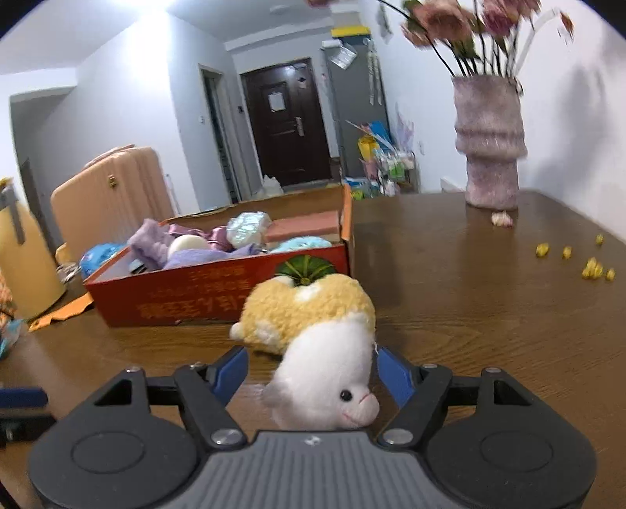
how far is the spot at [270, 395] from the spot at [189, 485] in real life
(in centimetres) Digits only.
11.3
What's nearer the camera in this picture, the spot at [452, 255] or the spot at [166, 345]?
spot at [166, 345]
How much distance separates the camera from the spot at [495, 118] in centimetres? Digits only.
34.1
What's the depth to the spot at [270, 395] in centimetres? Digits only.
14.9
the camera and the spot at [508, 490] more than 1 centimeter apart?
yep
If you measured from the camera, how much farther would the spot at [297, 258] be than the spot at [189, 485] in centimetres? Digits only.
19.5
Between the spot at [297, 258] and the spot at [452, 255], what's the distance in centimetres? Digits only.
20.0
